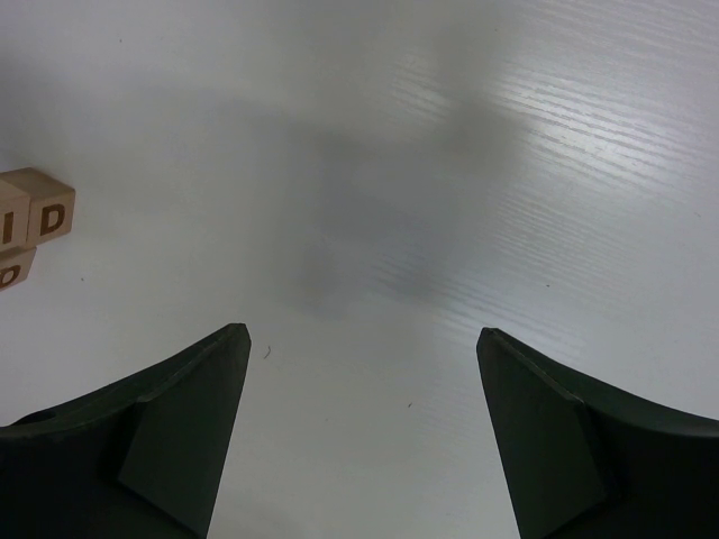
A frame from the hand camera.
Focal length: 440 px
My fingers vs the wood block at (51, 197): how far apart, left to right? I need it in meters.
left: 0.17
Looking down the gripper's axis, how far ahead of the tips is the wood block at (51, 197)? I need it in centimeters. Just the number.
11
